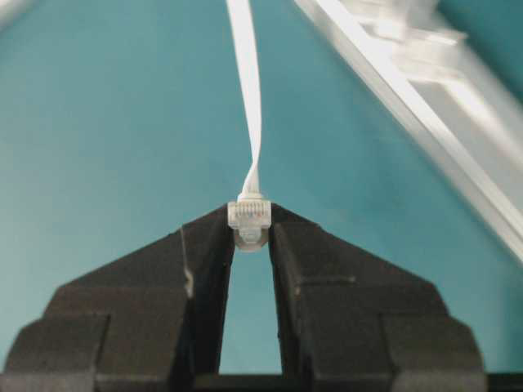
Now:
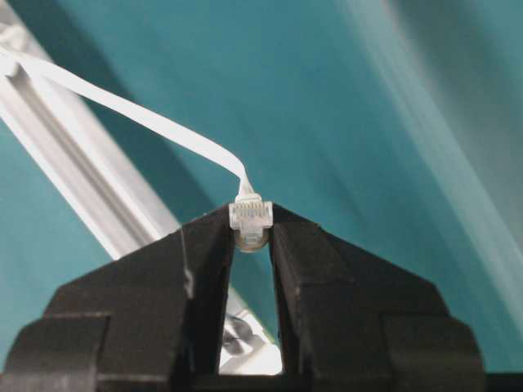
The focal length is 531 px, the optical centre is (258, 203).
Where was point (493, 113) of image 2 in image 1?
out of view
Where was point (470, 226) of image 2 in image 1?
out of view
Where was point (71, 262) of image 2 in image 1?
[479, 270]
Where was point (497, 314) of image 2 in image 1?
out of view
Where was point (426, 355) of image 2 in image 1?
on the gripper
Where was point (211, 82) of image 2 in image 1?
out of view
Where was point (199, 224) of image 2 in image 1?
on the gripper
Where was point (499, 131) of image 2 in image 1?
out of view
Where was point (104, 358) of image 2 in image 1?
on the gripper
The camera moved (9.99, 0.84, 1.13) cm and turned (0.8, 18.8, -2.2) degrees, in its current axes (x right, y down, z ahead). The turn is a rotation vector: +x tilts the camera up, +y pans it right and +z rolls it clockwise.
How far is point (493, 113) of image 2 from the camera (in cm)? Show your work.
In image 1: out of view, so can't triangulate
Depth by eye ≈ 30.7 cm
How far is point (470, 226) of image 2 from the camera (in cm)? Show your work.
In image 1: out of view, so can't triangulate
Depth by eye ≈ 29.2 cm
